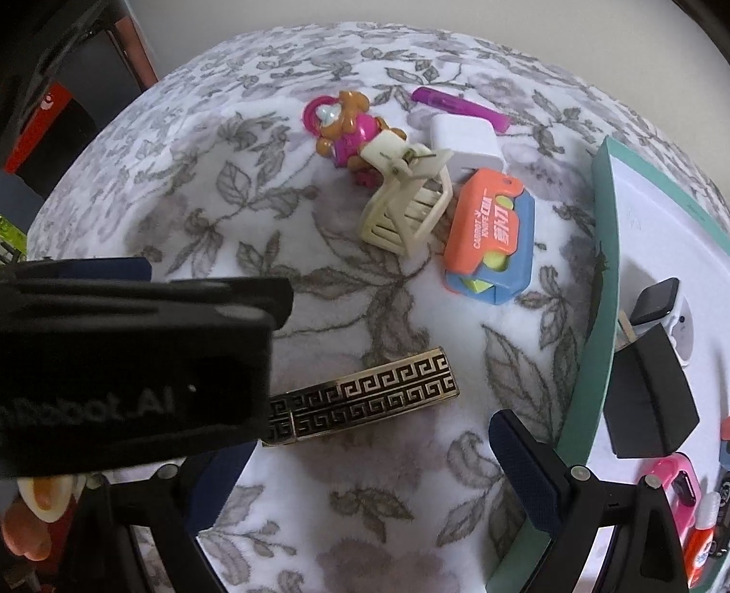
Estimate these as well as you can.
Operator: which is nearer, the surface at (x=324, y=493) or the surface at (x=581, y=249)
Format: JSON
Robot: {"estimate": "surface at (x=324, y=493)"}
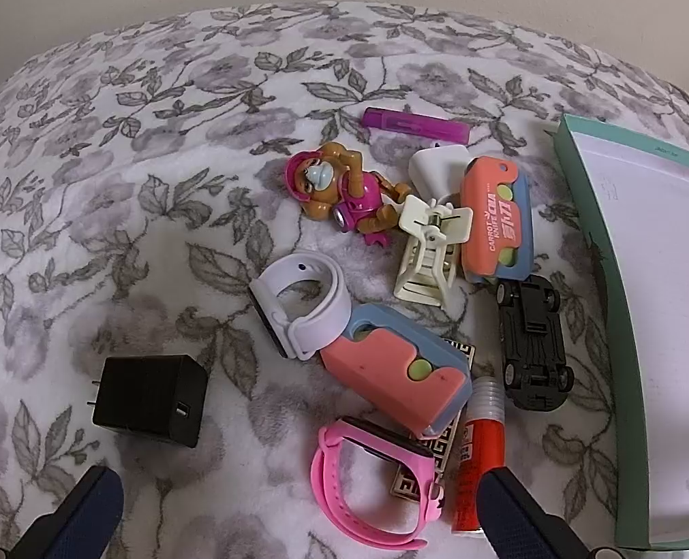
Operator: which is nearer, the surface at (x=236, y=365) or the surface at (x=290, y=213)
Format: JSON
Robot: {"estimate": "surface at (x=236, y=365)"}
